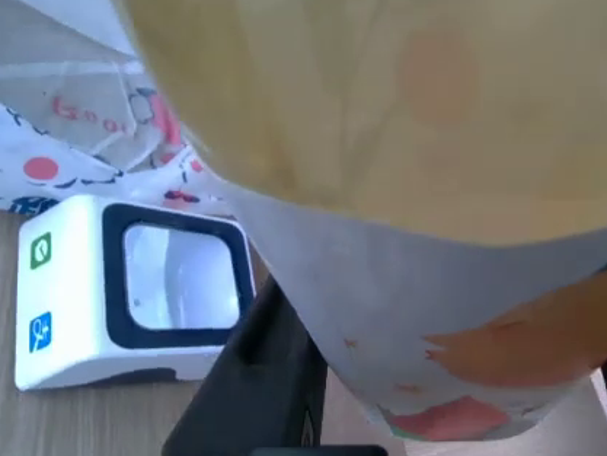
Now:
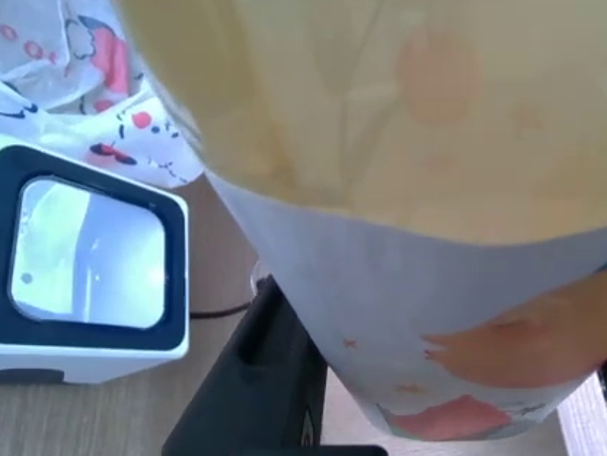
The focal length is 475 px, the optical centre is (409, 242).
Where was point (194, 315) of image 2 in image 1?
hidden
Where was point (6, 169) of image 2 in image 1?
[110, 223]
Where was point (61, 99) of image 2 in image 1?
[136, 160]
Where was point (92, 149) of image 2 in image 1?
[165, 195]
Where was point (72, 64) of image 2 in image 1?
[138, 130]
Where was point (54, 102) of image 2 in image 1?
[131, 164]
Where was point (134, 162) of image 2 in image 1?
[198, 200]
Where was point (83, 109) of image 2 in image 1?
[153, 165]
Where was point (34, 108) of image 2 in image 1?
[120, 173]
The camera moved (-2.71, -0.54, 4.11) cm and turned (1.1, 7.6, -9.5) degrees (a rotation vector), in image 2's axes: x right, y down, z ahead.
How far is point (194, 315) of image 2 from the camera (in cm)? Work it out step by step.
Same point in image 1: hidden, so can't triangulate
Depth ≈ 32.8 cm
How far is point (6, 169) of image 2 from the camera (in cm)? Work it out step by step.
Same point in image 1: (110, 223)
Lens distortion: small
Without the rotation = (110, 223) rotated by (-1.1, -7.6, 9.5) degrees = (22, 171)
Shift in x = 22 - 6 = 16 px
Pixels from centre = 22 - 409 = -387 px
Depth = (focal length · move right - pixels from centre · move ahead) / shift = (475 · (-2.71) - (-387) · 4.11) / 16 = (-1287.25 - (-1590.57)) / 16 = 303.32 / 16 = 19.0 cm
